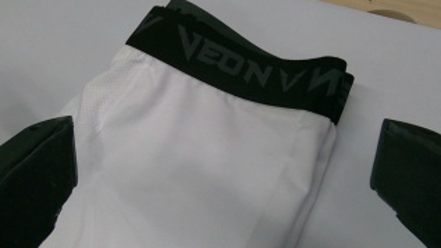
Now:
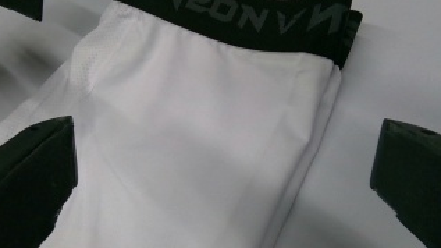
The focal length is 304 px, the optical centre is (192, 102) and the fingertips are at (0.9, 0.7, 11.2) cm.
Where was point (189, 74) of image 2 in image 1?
[197, 120]
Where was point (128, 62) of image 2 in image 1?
[139, 105]
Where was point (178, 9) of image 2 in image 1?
[189, 59]
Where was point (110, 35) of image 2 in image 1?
[122, 78]
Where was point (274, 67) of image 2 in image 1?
[277, 121]
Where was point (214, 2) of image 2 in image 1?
[223, 56]
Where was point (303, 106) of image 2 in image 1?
[304, 159]
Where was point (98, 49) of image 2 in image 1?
[109, 90]
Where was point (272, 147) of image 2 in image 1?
[275, 196]
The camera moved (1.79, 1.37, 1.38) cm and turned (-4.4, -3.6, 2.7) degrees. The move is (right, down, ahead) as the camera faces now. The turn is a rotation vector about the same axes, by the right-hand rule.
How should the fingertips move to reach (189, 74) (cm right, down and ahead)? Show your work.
Match in image 1: (197, 120)
Lens distortion: small
Corrected for the turn = (197, 120) rotated by (4.4, 3.6, -2.7) degrees = (216, 96)
Disparity in x = 216 - 189 = 27 px
Pixels from centre = 216 - 192 = 24 px
Depth = (focal length * move right - pixels from centre * move ahead) / disparity = (304 * 1.79 - 24 * 1.38) / 27 = (544.16 - 33.12) / 27 = 511.04 / 27 = 18.9 cm
Right of the camera = (x - centre x) * depth / focal length = (189 - 192) * 18.9 / 304 = -0.2 cm
Down from the camera = (y - centre y) * depth / focal length = (74 - 102) * 18.9 / 304 = -1.7 cm
From the fingertips = (right, down, depth) - fingertips = (-0.2, -1.7, 18.9) - (0.9, 0.7, 11.2) = (-1.1, -2.4, 7.7) cm
Is that point where the fingertips would close? no
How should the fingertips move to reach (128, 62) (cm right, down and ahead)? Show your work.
Match in image 1: (139, 105)
Lens distortion: small
Corrected for the turn = (139, 105) rotated by (4.4, 3.6, -2.7) degrees = (158, 84)
Disparity in x = 158 - 128 = 30 px
Pixels from centre = 158 - 192 = -34 px
Depth = (focal length * move right - pixels from centre * move ahead) / disparity = (304 * 1.79 - (-34) * 1.38) / 30 = (544.16 - (-46.92)) / 30 = 591.08 / 30 = 19.7 cm
Right of the camera = (x - centre x) * depth / focal length = (128 - 192) * 19.7 / 304 = -4.1 cm
Down from the camera = (y - centre y) * depth / focal length = (62 - 102) * 19.7 / 304 = -2.6 cm
From the fingertips = (right, down, depth) - fingertips = (-4.1, -2.6, 19.7) - (0.9, 0.7, 11.2) = (-5.0, -3.3, 8.5) cm
Is that point where the fingertips would close? no
